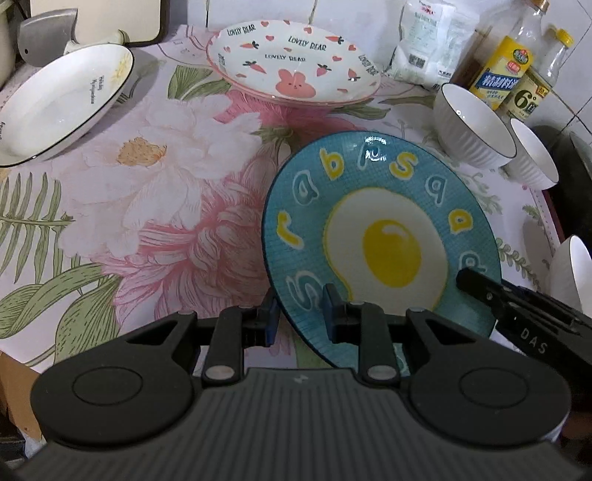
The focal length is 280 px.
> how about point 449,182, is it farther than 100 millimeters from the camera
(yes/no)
Yes.
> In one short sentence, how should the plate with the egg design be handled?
Grip it gently by the rim and keep it level to avoid dropping or chipping it.
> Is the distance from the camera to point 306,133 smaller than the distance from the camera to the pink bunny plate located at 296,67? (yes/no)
Yes.
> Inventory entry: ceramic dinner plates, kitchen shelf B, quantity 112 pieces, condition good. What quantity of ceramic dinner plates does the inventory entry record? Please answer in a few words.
112 pieces
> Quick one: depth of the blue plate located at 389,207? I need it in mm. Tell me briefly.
Approximately 222 millimeters.
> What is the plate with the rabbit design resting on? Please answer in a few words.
A floral-patterned surface
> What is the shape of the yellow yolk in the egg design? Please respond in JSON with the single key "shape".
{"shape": "round"}
